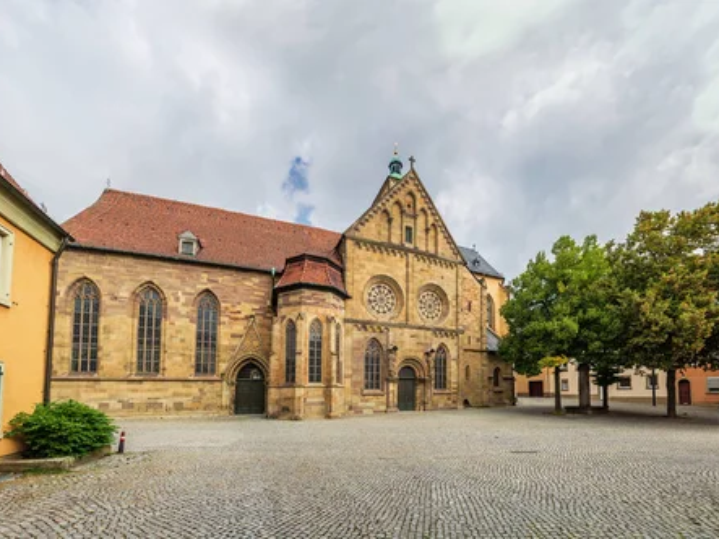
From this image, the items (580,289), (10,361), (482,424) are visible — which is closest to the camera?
(10,361)

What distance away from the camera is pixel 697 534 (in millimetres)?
6537

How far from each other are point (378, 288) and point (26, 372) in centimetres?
2227

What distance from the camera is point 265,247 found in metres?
31.6

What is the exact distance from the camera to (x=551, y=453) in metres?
13.8

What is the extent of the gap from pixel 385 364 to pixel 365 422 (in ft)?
24.3

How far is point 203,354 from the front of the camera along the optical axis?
27856mm

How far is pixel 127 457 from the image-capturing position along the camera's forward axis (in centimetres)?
1263

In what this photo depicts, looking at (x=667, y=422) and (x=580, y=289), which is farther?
(x=580, y=289)

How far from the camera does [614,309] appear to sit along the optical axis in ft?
80.1

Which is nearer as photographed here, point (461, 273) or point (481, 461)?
point (481, 461)

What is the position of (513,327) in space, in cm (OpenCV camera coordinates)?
(892, 333, 3032)

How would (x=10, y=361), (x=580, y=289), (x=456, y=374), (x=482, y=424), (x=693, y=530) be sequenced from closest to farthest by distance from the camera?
1. (x=693, y=530)
2. (x=10, y=361)
3. (x=482, y=424)
4. (x=580, y=289)
5. (x=456, y=374)

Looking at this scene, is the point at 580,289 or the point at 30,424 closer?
the point at 30,424

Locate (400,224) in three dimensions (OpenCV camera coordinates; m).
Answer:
(2.56, -2.82, 33.09)

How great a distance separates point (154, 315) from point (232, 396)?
5.93 m

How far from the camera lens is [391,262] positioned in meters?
32.3

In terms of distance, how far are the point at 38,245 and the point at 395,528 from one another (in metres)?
10.4

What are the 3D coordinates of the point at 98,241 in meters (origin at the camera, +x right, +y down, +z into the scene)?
(-12.99, -1.41, 26.07)

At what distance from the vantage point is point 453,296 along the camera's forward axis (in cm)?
3512

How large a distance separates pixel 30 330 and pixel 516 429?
17.0m

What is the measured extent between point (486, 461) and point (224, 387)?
1863cm

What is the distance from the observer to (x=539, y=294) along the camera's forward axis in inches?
1146
